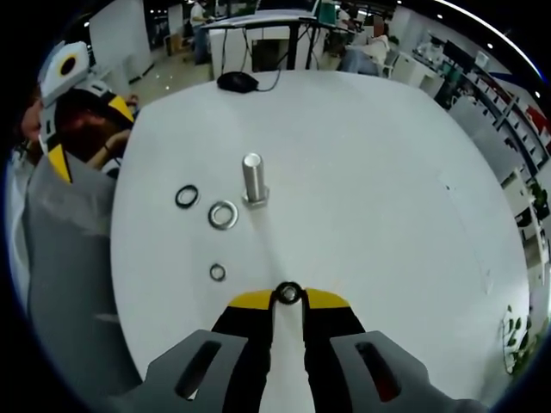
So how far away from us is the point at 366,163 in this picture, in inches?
Looks like 10.2 in.
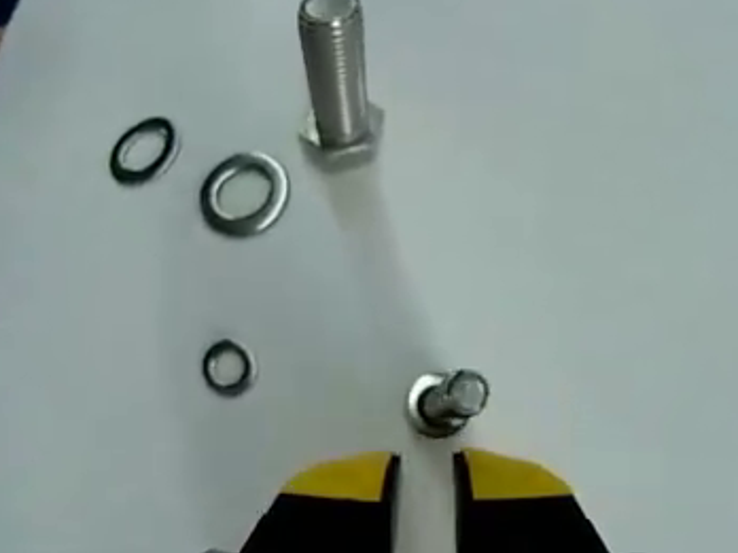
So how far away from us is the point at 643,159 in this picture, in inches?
Looks like 6.6 in.
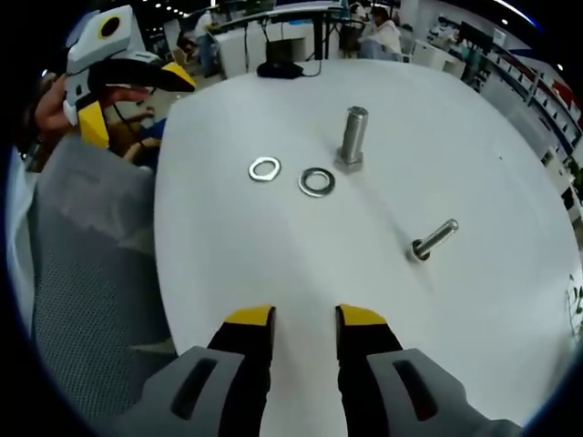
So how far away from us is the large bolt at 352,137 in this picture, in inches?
Looks like 6.2 in.
